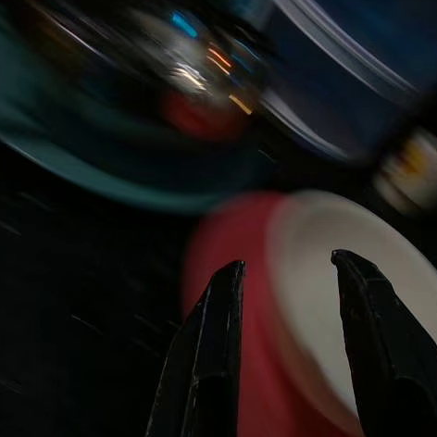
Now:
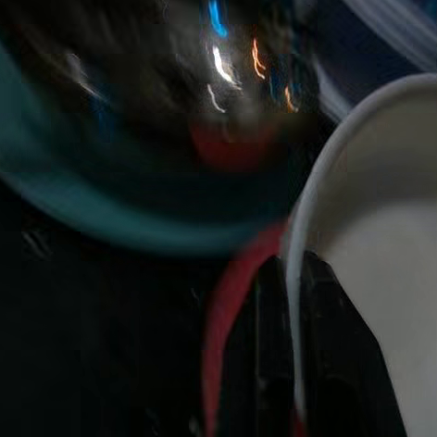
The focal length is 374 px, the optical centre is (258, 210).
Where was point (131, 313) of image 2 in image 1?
[98, 261]
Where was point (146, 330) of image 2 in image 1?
[114, 277]
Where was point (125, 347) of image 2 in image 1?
[93, 290]
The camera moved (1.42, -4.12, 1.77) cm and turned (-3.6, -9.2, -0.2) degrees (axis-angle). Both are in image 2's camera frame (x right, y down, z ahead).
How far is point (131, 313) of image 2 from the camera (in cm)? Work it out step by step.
Match in image 1: (98, 261)
Lens distortion: small
Without the rotation = (98, 261) rotated by (3.6, 9.2, 0.2) degrees = (166, 235)
Shift in y = 235 - 313 = -78 px
Pixels from centre = 235 - 210 = 25 px
Depth = (focal length * move down - pixels from centre * move ahead) / shift = (374 * (-4.12) - 25 * 1.77) / (-78) = (-1540.88 - 44.25) / (-78) = -1585.13 / (-78) = 20.3 cm
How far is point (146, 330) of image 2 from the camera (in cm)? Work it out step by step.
Match in image 1: (114, 277)
Lens distortion: small
Without the rotation = (114, 277) rotated by (3.6, 9.2, 0.2) degrees = (180, 250)
Shift in y = 250 - 330 = -80 px
Pixels from centre = 250 - 210 = 40 px
Depth = (focal length * move down - pixels from centre * move ahead) / shift = (374 * (-4.12) - 40 * 1.77) / (-80) = (-1540.88 - 70.8) / (-80) = -1611.68 / (-80) = 20.1 cm
